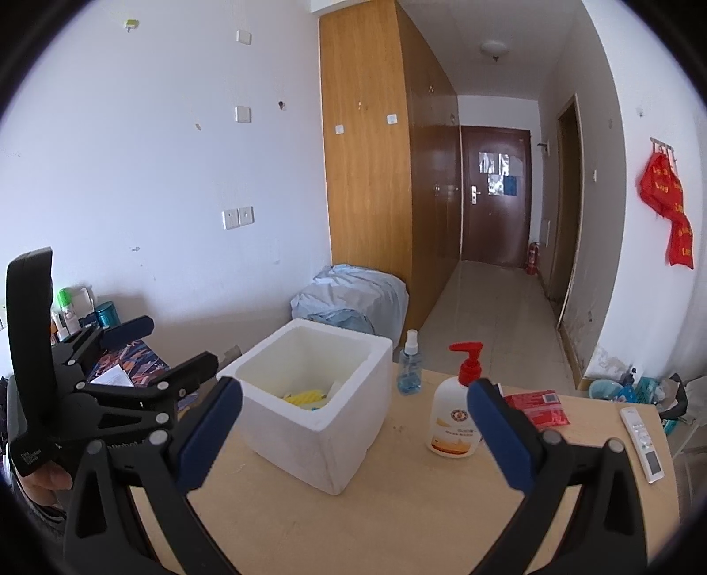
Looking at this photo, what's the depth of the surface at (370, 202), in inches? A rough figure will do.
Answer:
63
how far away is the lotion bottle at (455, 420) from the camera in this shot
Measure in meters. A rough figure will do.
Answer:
0.30
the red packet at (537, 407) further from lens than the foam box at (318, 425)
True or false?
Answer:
true
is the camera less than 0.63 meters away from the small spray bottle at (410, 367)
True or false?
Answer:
true
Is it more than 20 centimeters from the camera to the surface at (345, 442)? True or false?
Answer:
true
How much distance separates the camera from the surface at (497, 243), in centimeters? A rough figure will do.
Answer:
345
